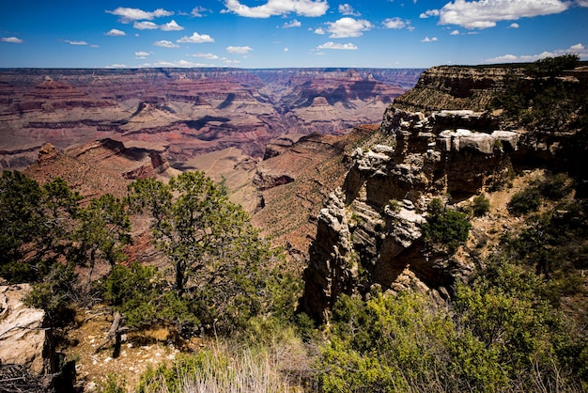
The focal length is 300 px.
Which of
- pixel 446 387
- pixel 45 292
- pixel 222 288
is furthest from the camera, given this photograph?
pixel 222 288

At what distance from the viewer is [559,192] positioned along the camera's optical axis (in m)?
16.1

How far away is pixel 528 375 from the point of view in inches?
327

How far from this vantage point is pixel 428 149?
57.5 ft

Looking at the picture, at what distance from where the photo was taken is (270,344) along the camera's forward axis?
48.3ft

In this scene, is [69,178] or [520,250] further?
[69,178]

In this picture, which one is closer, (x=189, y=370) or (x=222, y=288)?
(x=189, y=370)

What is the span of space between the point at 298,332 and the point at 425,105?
2091 inches

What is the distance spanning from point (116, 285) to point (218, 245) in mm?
4937

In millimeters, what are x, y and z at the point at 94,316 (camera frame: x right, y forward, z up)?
(-9651, 14516, -5790)

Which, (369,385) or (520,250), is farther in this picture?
(520,250)

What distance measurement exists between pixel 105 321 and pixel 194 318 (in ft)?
18.6

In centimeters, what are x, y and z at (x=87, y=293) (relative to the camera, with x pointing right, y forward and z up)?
(-1201, 1748, -566)

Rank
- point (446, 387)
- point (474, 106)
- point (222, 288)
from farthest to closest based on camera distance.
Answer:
point (474, 106) → point (222, 288) → point (446, 387)

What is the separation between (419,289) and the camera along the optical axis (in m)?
15.5

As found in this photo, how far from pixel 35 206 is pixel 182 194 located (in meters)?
8.15

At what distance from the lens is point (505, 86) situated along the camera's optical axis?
43.9 m

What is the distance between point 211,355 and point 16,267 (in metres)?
11.8

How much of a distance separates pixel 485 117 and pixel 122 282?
2240 cm

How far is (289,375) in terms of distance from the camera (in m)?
11.1

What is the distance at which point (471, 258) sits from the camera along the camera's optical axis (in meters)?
15.2

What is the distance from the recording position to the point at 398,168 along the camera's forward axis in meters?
18.8

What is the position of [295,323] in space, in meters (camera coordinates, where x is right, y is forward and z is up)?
(0.10, 21.78, -9.23)
